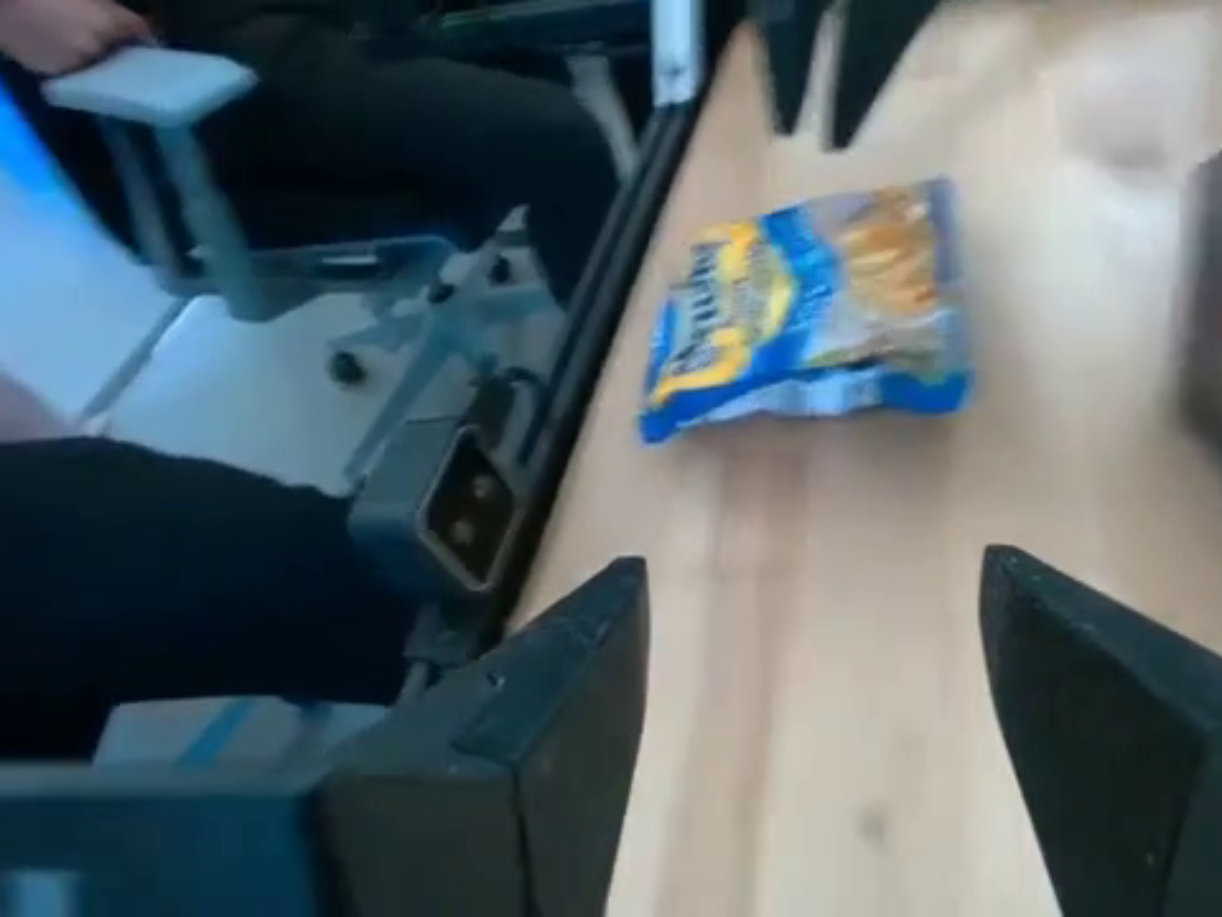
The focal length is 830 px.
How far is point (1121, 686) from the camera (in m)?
0.074
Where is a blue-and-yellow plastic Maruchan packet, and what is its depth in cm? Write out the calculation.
Pixel: (808, 329)
Edges: (657, 325), (958, 295)
Size in pixels = sqrt((958 - 657)^2 + (325 - 295)^2) = 302 px
True size: about 11.6 cm
Depth = focal length * true size / size in pixels = 830 * 11.6 / 302 = 31.9 cm
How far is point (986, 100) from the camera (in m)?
0.424
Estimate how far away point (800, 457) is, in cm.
29.6
